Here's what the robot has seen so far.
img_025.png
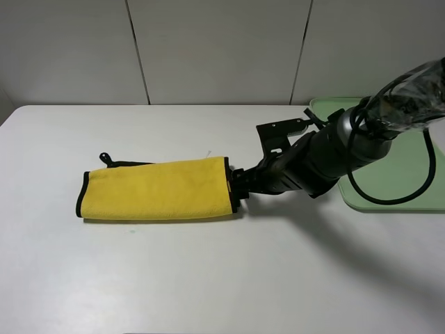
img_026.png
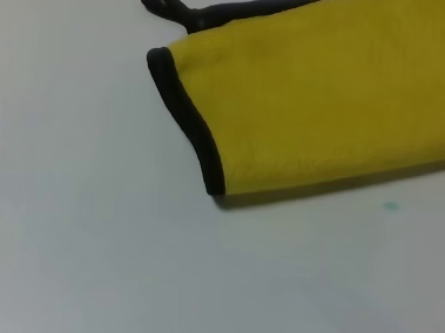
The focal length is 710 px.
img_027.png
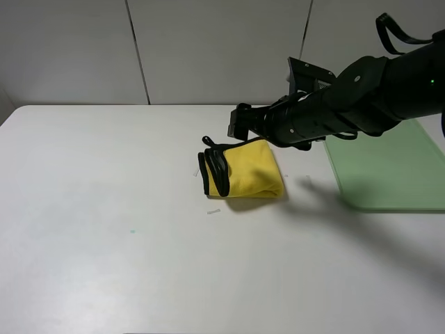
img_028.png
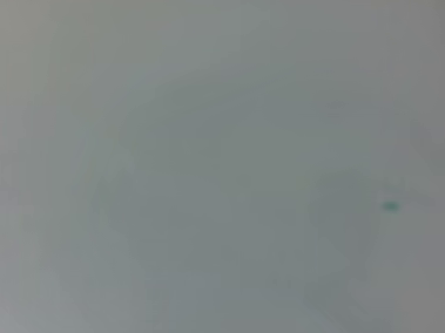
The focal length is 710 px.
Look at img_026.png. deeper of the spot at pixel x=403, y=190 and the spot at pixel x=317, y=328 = the spot at pixel x=403, y=190
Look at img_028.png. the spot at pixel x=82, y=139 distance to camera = 42.7 centimeters
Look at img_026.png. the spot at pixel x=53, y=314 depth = 35.2 centimeters
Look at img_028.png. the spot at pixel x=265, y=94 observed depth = 45.0 centimeters
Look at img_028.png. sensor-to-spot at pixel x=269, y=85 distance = 45.6 centimeters
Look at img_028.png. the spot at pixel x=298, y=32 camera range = 48.8 centimeters
